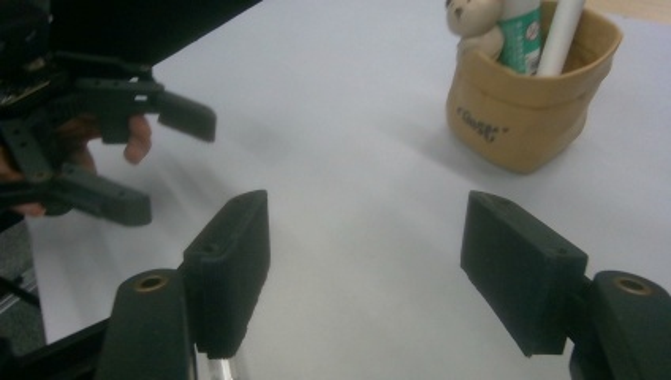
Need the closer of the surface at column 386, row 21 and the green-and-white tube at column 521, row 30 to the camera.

the green-and-white tube at column 521, row 30

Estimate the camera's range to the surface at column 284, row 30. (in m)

around 0.414 m

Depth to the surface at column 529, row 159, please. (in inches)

around 8.2 in

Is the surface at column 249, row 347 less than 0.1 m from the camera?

no

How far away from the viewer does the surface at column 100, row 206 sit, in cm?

around 16.9 cm

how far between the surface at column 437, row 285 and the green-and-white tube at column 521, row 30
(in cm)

around 14.9 cm

